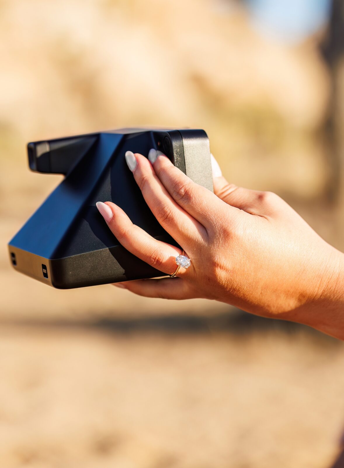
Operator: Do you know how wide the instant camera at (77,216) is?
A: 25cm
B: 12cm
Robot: B
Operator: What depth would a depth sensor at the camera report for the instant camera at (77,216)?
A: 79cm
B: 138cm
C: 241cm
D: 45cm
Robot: D
